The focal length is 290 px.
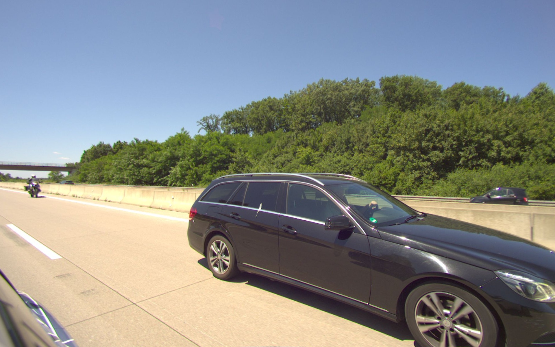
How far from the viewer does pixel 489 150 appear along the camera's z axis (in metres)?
28.0

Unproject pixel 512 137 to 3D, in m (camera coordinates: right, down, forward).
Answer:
(21.89, -3.08, 26.44)

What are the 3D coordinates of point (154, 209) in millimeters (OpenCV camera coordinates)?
(-5486, 1646, 13283)

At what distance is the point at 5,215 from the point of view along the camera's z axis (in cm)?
1152

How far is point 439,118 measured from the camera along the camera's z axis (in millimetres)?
31531

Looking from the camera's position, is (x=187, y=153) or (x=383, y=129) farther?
(x=187, y=153)

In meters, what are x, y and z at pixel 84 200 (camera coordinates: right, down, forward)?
(-12.51, 1.82, 19.12)

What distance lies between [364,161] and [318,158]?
6.06 m

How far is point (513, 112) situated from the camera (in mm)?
29331

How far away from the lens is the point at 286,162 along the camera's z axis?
40.3 m

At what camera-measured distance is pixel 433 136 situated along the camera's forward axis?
30673mm

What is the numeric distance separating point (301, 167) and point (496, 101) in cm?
2597

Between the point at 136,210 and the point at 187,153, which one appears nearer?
the point at 136,210

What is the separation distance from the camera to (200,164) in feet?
192

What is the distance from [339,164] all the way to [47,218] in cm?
2898

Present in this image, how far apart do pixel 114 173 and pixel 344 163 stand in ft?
203

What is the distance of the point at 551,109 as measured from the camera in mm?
30600

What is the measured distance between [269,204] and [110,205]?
1352 cm

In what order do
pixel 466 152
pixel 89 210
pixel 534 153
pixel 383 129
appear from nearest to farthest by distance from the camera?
1. pixel 89 210
2. pixel 534 153
3. pixel 466 152
4. pixel 383 129

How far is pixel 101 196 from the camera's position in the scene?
18.4 metres

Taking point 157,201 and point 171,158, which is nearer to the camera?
point 157,201

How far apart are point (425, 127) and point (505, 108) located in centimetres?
1376

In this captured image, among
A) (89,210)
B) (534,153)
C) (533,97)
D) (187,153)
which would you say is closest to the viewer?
(89,210)
